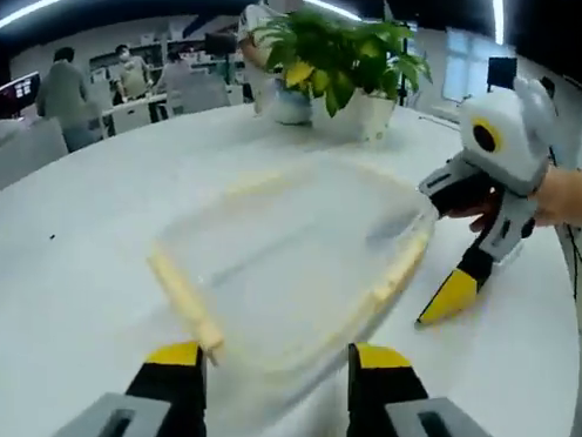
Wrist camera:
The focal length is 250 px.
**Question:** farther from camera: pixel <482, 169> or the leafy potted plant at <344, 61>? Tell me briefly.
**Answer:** The leafy potted plant at <344, 61> is the farther one.

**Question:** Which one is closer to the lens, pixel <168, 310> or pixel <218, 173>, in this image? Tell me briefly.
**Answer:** It looks like pixel <168, 310> is nearer.

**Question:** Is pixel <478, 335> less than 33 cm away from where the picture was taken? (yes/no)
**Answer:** Yes

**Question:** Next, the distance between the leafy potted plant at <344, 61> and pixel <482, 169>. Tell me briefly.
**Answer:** Around 36.1 cm, point to point.

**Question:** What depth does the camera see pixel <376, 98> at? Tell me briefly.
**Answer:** 44.7 cm from the camera.

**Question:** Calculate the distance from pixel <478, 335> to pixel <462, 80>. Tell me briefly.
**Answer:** Roughly 520.5 cm in a straight line.

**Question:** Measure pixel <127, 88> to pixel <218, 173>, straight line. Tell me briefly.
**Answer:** They're about 414.3 cm apart.

